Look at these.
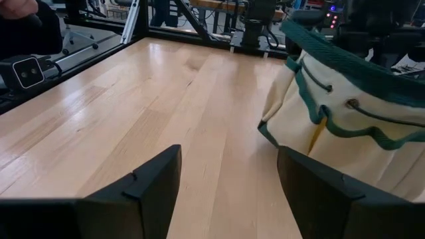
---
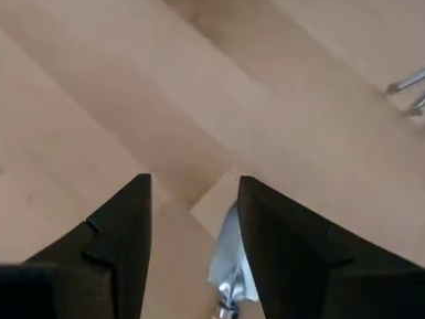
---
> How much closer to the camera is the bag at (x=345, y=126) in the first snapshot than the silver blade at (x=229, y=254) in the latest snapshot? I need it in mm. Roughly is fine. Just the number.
40
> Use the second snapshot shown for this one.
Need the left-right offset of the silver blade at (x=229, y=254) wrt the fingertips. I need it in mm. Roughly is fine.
31 to the right
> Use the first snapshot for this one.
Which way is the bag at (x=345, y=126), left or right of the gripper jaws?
right
